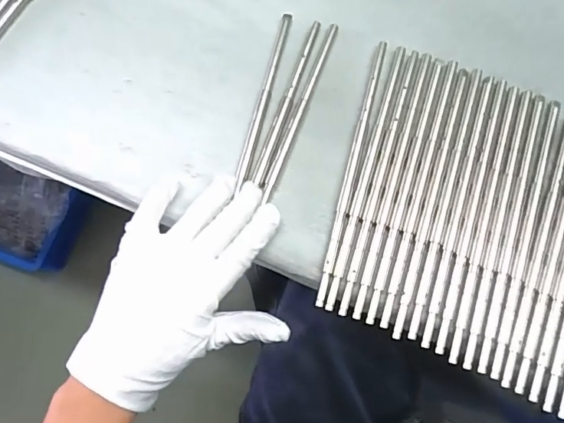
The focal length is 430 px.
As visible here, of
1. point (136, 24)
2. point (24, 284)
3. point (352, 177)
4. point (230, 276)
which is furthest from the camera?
point (24, 284)

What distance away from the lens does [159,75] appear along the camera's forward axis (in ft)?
1.13

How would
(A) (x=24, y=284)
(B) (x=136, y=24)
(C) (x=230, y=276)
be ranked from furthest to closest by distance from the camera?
(A) (x=24, y=284) → (B) (x=136, y=24) → (C) (x=230, y=276)

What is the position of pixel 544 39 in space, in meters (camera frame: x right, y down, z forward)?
(0.213, -0.140, 0.349)

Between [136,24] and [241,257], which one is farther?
[136,24]

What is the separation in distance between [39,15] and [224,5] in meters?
0.15

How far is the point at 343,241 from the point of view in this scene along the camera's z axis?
308 millimetres

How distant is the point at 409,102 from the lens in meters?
0.33

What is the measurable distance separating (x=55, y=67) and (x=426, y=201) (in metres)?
0.31

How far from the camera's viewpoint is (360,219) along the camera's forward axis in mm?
311

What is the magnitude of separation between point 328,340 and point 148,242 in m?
0.17

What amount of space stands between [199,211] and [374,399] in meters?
0.23

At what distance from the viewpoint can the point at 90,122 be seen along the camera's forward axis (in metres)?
0.34

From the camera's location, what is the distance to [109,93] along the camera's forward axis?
13.45 inches

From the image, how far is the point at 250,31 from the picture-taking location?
1.172 feet

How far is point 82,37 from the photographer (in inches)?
13.78

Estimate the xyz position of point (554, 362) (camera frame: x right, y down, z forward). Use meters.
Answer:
(0.182, 0.100, 0.286)

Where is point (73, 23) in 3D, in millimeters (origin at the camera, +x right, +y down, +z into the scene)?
(-170, -153, 354)

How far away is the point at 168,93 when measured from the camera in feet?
1.12

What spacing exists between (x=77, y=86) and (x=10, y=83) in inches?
2.07

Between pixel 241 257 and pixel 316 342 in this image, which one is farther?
pixel 316 342

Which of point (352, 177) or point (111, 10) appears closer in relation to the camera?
point (352, 177)

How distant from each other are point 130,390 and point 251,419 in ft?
0.57
